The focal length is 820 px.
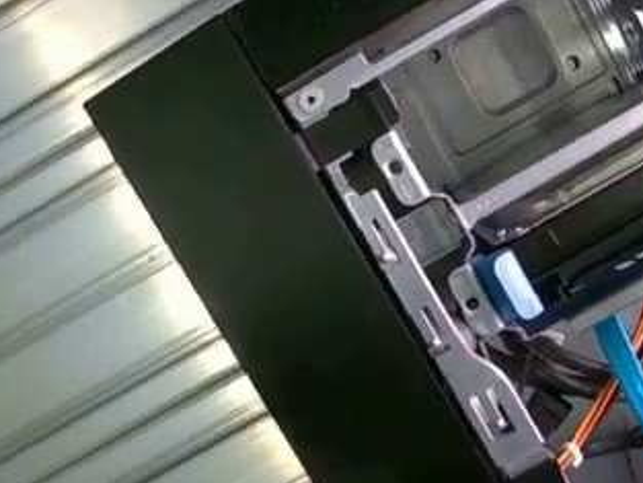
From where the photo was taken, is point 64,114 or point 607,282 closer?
point 607,282

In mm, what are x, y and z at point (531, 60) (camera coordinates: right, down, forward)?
(88, -76, 337)

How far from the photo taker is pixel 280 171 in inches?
6.87

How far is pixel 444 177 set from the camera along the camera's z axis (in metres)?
0.34

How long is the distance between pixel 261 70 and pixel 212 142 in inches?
0.73

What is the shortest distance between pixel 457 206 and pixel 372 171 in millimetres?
23

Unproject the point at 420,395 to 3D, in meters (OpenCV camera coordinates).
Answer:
(0.022, 0.034, 0.178)

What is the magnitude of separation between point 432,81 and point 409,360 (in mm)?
189

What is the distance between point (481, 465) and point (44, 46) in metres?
0.27

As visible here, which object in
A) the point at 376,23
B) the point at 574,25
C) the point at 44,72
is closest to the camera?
the point at 376,23

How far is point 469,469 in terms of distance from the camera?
0.589 ft

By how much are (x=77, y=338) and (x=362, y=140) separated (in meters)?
0.23

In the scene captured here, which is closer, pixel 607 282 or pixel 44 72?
pixel 607 282

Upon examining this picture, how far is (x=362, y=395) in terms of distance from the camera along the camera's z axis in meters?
0.18

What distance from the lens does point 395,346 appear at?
177mm

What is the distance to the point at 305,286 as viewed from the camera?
0.18m

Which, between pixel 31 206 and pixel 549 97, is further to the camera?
pixel 31 206

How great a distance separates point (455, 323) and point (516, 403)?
0.081ft

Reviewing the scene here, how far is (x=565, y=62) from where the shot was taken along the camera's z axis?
338 millimetres

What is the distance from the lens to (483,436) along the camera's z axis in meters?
0.18

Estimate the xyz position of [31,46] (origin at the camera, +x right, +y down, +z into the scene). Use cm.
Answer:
(-12.3, -8.3, 35.4)

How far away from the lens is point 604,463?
1.164 ft

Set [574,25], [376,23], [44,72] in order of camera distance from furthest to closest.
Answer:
[44,72] > [574,25] > [376,23]
